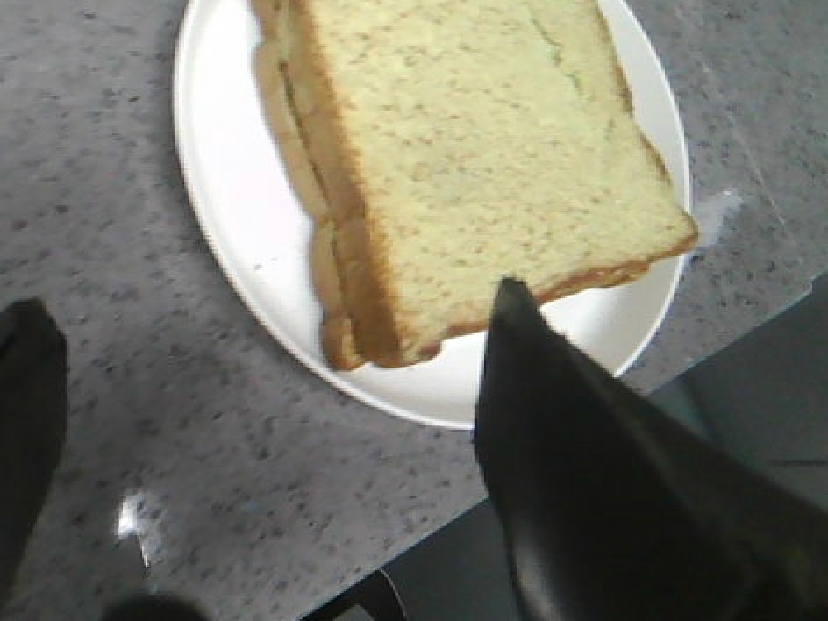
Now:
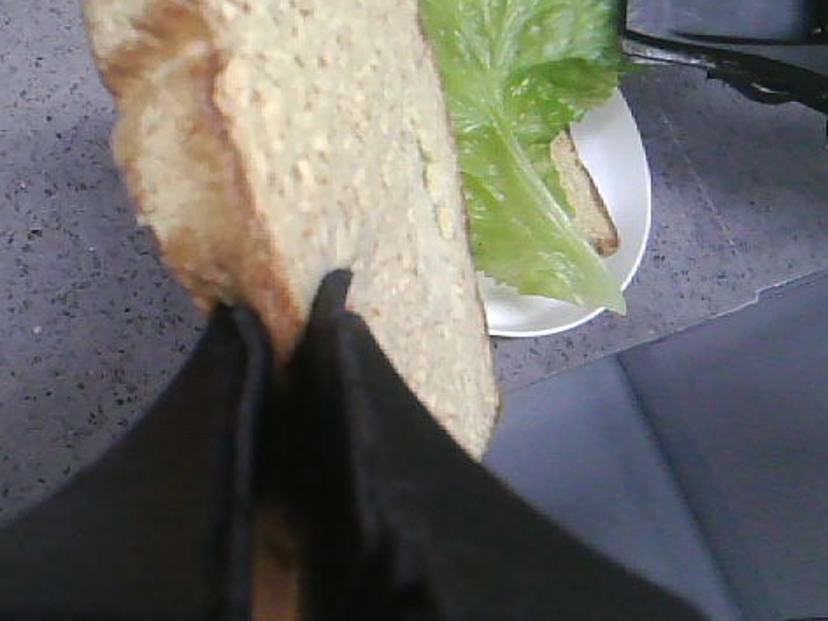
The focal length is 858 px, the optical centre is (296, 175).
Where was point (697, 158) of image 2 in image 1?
[741, 114]
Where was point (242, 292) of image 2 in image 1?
moved
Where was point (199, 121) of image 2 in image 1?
moved
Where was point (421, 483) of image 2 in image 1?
on the gripper
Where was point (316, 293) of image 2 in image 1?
moved
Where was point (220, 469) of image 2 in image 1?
on the gripper
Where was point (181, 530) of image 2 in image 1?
on the gripper
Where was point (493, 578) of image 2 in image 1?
on the gripper
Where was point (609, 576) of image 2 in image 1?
on the gripper
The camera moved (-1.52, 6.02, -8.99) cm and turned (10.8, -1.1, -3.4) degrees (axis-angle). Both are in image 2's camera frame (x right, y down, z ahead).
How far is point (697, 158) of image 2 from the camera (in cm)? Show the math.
Same point in image 1: (741, 114)
Lens distortion: small
Without the rotation = (741, 114) rotated by (-10.8, 1.1, 3.4) degrees = (764, 304)
Shift in y = 304 - 158 = 146 px
Pixels from centre = 304 - 175 = 129 px
Depth = (focal length * move down - pixels from centre * move ahead) / shift = (858 * 6.02 - 129 * (-8.99)) / 146 = (5165.16 - (-1159.71)) / 146 = 6324.87 / 146 = 43.3 cm
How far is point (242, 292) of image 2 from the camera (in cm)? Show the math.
Same point in image 1: it moved, so can't triangulate
Depth: about 11.4 cm
